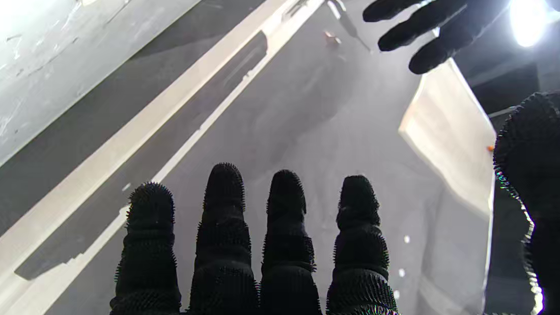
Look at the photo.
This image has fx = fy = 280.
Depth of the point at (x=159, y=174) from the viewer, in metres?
0.461 metres
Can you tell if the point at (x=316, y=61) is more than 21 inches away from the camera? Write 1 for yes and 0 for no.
1
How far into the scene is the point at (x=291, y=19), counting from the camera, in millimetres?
697 millimetres
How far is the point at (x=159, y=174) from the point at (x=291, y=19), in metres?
0.498 metres
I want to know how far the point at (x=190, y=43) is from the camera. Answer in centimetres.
53.7 centimetres
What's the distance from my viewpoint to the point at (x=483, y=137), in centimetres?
116.7 centimetres
